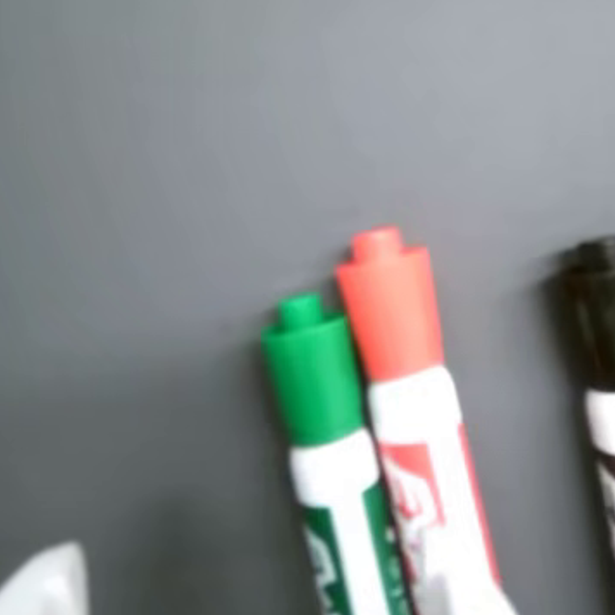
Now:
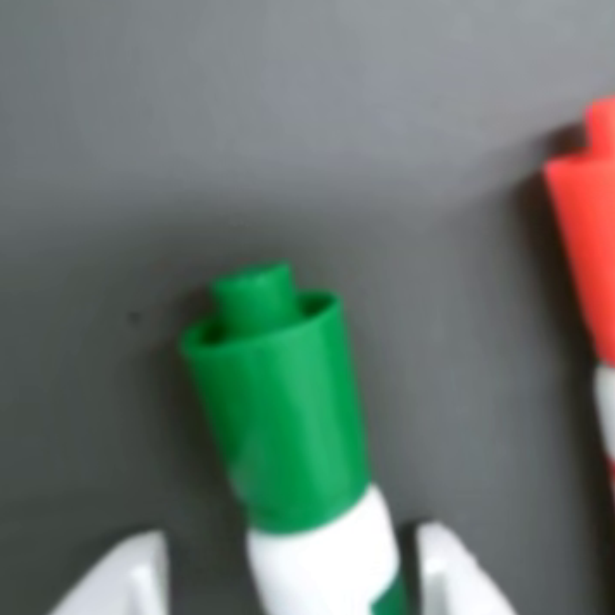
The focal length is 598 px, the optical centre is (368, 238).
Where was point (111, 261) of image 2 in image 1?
[242, 294]
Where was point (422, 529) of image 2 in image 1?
hidden
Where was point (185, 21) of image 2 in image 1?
[291, 170]
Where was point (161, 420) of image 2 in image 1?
[262, 388]
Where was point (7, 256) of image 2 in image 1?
[186, 291]
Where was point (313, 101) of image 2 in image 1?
[355, 210]
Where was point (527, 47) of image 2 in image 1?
[465, 185]
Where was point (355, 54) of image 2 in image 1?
[376, 187]
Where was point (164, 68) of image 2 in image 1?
[279, 193]
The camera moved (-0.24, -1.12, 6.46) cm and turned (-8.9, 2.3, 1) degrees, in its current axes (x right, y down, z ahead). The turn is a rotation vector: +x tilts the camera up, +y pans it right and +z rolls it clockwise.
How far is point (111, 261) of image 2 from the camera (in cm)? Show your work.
In image 1: (242, 294)
Lens distortion: small
Corrected for the turn = (242, 294) rotated by (8.9, -2.3, -1) degrees = (217, 203)
Parallax in x = 217 − 111 = 106 px
Pixels from centre = 217 − 368 = -151 px
Depth = (focal length × move right − pixels from centre × move ahead) / parallax = (598 × (-0.24) − (-151) × 6.46) / 106 = (-143.52 − (-975.46)) / 106 = 831.94 / 106 = 7.8 cm
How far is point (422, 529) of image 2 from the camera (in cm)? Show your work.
In image 1: hidden, so can't triangulate
Estimated depth ≈ 8.4 cm
